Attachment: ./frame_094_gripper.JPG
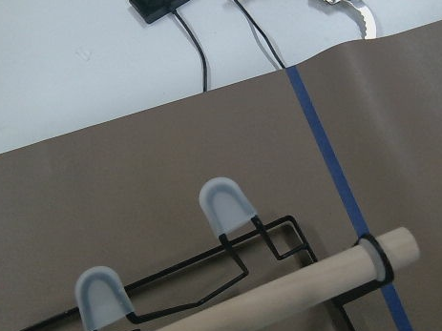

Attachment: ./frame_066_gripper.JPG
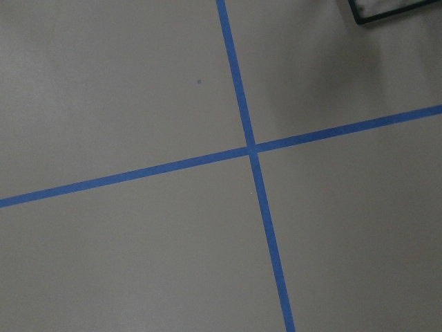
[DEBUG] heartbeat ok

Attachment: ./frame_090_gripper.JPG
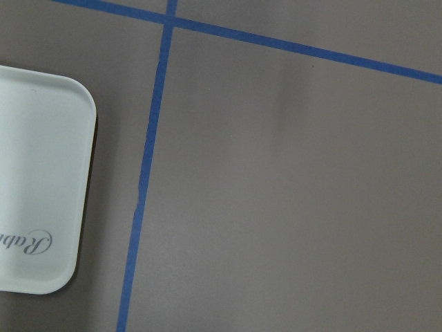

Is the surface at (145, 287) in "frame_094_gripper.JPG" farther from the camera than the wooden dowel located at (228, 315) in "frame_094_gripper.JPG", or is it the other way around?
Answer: The surface at (145, 287) in "frame_094_gripper.JPG".
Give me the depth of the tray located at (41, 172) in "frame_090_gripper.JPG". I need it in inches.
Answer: 12.7 inches.
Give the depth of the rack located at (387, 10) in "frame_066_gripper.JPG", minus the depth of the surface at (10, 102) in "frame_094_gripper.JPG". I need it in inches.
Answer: -7.5 inches.
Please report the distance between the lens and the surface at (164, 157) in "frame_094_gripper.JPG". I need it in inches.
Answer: 15.2 inches.
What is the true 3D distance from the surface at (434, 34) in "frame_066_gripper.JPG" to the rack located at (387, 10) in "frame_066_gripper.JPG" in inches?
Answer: 2.3 inches.
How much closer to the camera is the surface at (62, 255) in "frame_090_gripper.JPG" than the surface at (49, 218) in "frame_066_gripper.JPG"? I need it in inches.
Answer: 2.3 inches.
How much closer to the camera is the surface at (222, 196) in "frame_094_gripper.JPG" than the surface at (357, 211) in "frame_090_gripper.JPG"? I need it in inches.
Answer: 7.0 inches.
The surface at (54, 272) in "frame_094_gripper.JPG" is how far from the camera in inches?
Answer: 14.2 inches.
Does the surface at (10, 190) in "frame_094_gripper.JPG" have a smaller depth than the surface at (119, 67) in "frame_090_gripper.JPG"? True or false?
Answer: False.
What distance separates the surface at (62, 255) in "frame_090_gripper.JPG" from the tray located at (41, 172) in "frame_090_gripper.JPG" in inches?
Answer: 3.5 inches.
